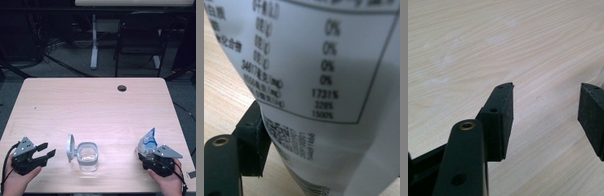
Question: What depth does the camera see the surface at x=560, y=31 at? (Unit: meters) Format: JSON
Answer: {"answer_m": 0.312}

Question: Estimate the distance from the camera to the surface at x=471, y=12. (Unit: meters) Format: JSON
Answer: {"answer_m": 0.350}

Question: Depth-wise, the surface at x=493, y=34 or the surface at x=495, y=84: which comes first? Format: JSON
Answer: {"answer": "surface at x=495, y=84"}

Question: From the camera, how far is the surface at x=498, y=30? (Unit: meters) Format: JSON
Answer: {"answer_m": 0.314}

Question: Depth to the surface at x=561, y=18, please. (Unit: meters) Format: JSON
Answer: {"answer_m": 0.338}

Question: The surface at x=508, y=15 — depth? (Unit: meters) Format: JSON
Answer: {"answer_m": 0.343}

